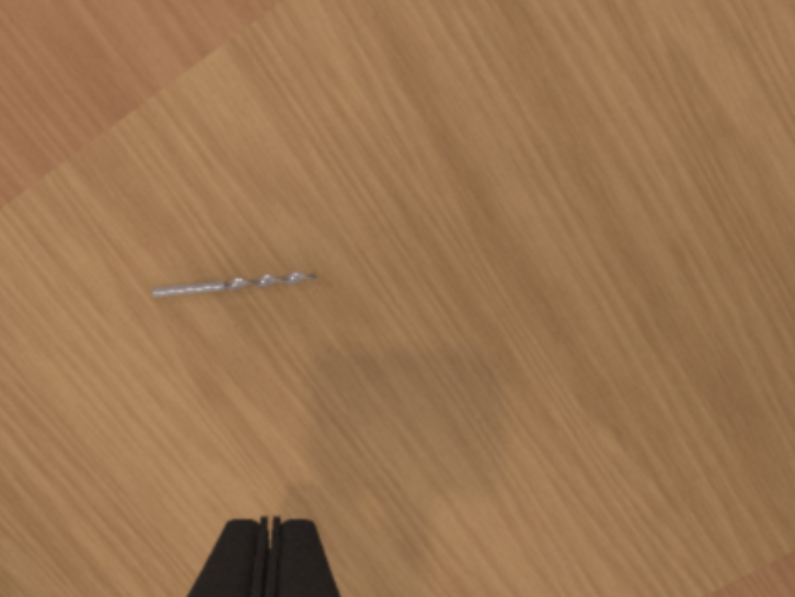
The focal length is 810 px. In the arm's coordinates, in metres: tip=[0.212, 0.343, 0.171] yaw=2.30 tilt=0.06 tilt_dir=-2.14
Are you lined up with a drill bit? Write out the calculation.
Drill bit: at (229, 283)
Where the gripper would land: (295, 352)
Offset right in the picture ~ -0.021 m
Offset up in the picture ~ 0.024 m
Picture right, in the arm's axes = (cos(yaw), sin(yaw)) = (cos(2.30), sin(2.30)) = (-0.666, 0.746)
Picture up, in the arm's axes = (-sin(yaw), cos(yaw)) = (-0.746, -0.666)
Move = offset right * picture right + offset up * picture up = -0.021 * (-0.666, 0.746) + 0.024 * (-0.746, -0.666) = (-0.004, -0.032) m
Target = tip + move = (0.212, 0.343) + (-0.004, -0.032) = (0.208, 0.311) m
Distance to move = sqrt((-0.004)**2 + (-0.032)**2) = 0.032 m
Lined up (within 0.02 m)? 0.032 >= 0.02, so no
